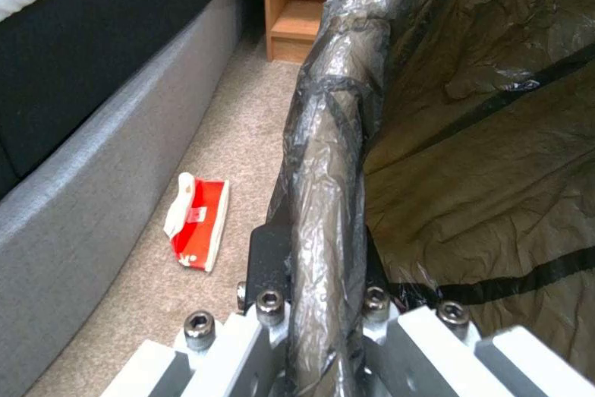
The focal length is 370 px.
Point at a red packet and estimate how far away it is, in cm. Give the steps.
Pixel: (196, 215)
Opposite edges: (167, 214), (222, 227)
Apparent size = √((222 - 167)² + (227 - 214)²) = 57 px
True size ≈ 9.7 cm
Distance = focal length × true size / apparent size = 370 × 9.7 / 57 = 63.0 cm
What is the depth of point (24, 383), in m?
0.474
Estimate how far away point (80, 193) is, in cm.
48.5
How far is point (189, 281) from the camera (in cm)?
58.5
